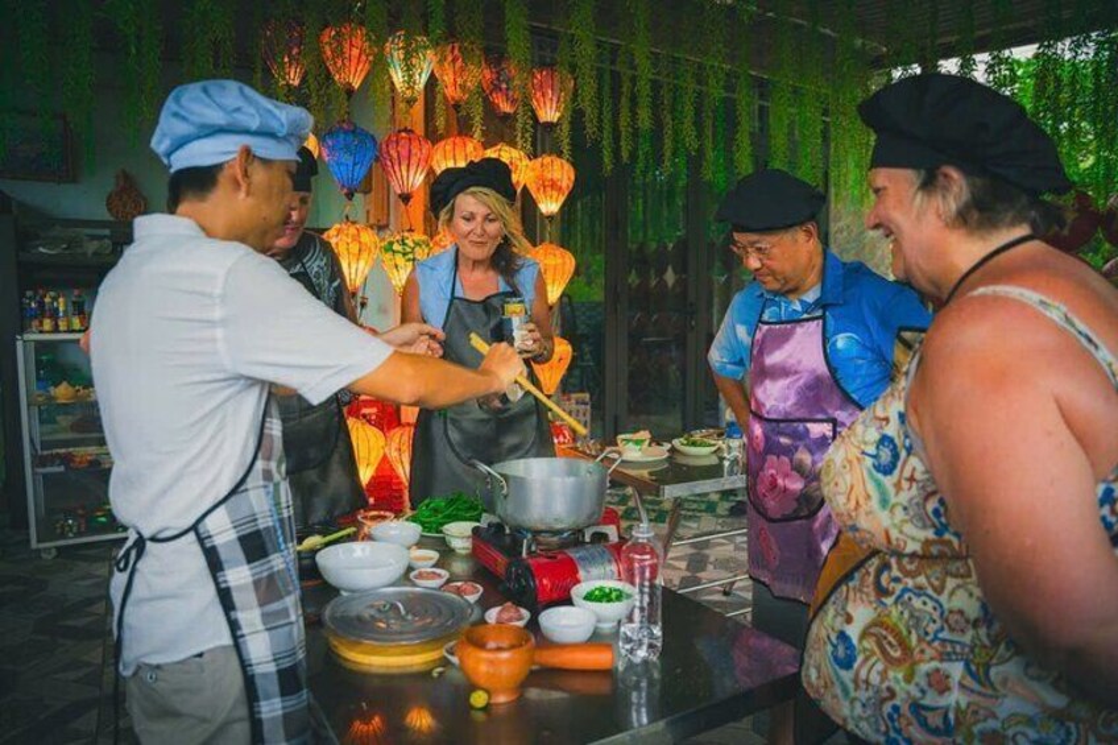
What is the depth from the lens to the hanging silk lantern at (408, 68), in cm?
261.6
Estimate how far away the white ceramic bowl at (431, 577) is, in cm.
208.2
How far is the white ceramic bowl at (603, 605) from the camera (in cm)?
183.0
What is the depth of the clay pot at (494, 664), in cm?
151.6
